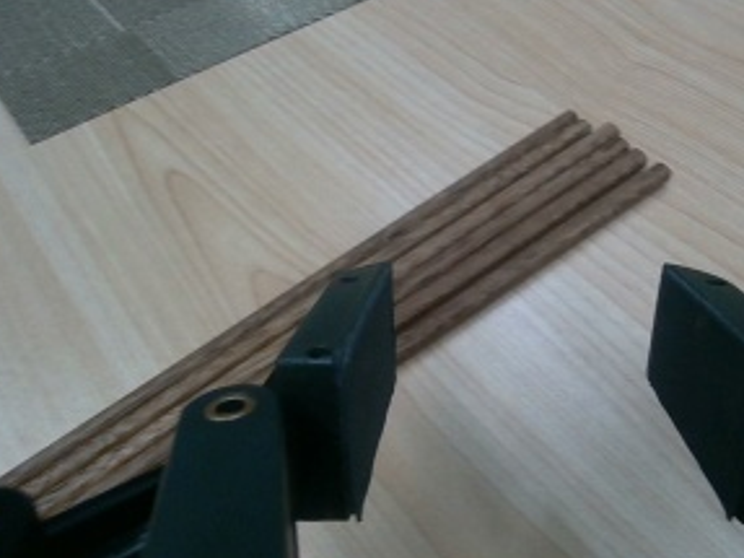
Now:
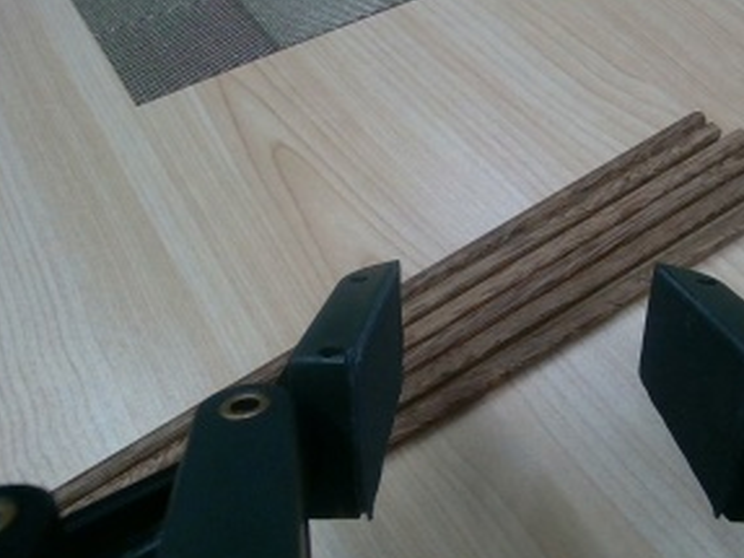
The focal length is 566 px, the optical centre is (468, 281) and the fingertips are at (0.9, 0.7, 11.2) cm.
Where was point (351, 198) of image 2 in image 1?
[242, 216]
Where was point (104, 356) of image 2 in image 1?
out of view
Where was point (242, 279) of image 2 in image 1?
[134, 301]
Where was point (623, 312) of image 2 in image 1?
[498, 301]
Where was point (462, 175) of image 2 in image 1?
[349, 186]
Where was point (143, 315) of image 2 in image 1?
[34, 344]
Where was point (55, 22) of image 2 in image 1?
out of view
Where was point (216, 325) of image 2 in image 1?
[107, 347]
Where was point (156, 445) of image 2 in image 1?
[40, 465]
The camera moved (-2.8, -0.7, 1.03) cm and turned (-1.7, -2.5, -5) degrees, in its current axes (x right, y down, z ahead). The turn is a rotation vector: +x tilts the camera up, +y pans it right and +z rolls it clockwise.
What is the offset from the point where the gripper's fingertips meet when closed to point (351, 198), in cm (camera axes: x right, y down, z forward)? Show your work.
In image 1: (242, 216)
Lens distortion: small
Corrected for the turn = (242, 216) rotated by (1.7, 2.5, 5) degrees = (276, 182)
Parallax in x = 276 - 351 = -75 px
Pixels from centre = 276 - 468 = -192 px
Depth = (focal length × move right - pixels from centre × move ahead) / parallax = (566 × (-2.8) - (-192) × 1.03) / (-75) = (-1584.8 - (-197.76)) / (-75) = -1387.04 / (-75) = 18.5 cm
Right of the camera = (x - centre x) × depth / focal length = (351 - 468) × 18.5 / 566 = -3.8 cm
Down from the camera = (y - centre y) × depth / focal length = (198 - 281) × 18.5 / 566 = -2.7 cm
From the fingertips = (right, down, depth) - fingertips = (-3.8, -2.7, 18.5) - (0.9, 0.7, 11.2) = (-4.7, -3.4, 7.3) cm
Would the fingertips close on that exact spot? no
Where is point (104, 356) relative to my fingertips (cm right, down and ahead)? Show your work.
In image 1: out of view, so can't triangulate
Depth ≈ 14.9 cm
Right of the camera = (x - centre x) × depth / focal length = (104 - 468) × 14.9 / 566 = -9.6 cm
Down from the camera = (y - centre y) × depth / focal length = (356 - 281) × 14.9 / 566 = 2.0 cm
From the fingertips = (right, down, depth) - fingertips = (-9.6, 2.0, 14.9) - (0.9, 0.7, 11.2) = (-10.5, 1.3, 3.7) cm
Would the fingertips close on that exact spot? no
